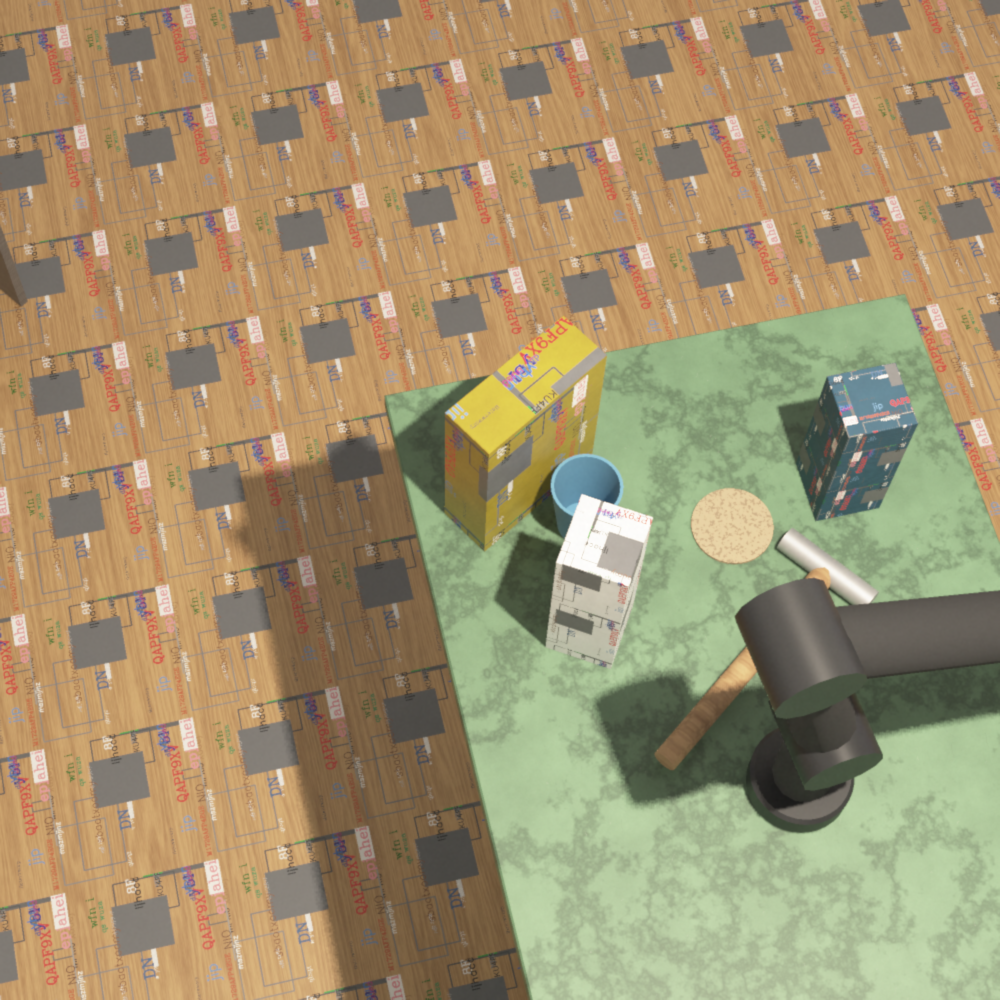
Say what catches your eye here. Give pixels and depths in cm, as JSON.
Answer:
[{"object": "coaster", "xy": [732, 526], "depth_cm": 206.6}, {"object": "hammer", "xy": [743, 663], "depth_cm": 197.7}]

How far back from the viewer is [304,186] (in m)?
3.199

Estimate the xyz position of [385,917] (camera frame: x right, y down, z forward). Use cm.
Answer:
(-15.5, 56.7, 268.5)

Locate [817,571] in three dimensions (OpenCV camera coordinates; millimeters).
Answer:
(325, 73, 2024)

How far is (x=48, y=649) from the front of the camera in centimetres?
284.0

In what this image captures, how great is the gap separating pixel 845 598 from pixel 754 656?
49.8 centimetres

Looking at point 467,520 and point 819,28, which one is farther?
point 819,28

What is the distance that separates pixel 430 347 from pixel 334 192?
0.328 m

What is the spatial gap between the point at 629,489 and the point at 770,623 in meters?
0.565

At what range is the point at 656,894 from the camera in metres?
1.898

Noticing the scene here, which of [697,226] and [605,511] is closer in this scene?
[605,511]

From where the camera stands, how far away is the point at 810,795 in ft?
6.190

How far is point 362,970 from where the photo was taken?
8.703ft

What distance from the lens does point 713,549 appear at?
2.054 meters

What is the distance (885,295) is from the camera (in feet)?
10.293

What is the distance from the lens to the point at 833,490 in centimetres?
201.2

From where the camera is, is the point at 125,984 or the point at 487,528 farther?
the point at 125,984

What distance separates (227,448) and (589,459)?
110.4cm
